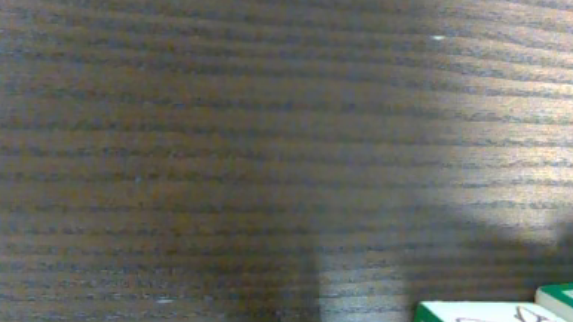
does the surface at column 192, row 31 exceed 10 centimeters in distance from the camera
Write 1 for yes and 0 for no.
0
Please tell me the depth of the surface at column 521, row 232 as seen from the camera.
Roughly 10.8 centimeters.
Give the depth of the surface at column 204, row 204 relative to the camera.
Roughly 9.1 centimeters.
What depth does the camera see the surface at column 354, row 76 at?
Roughly 9.4 centimeters.
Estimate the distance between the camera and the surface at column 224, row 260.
Roughly 9.3 centimeters.
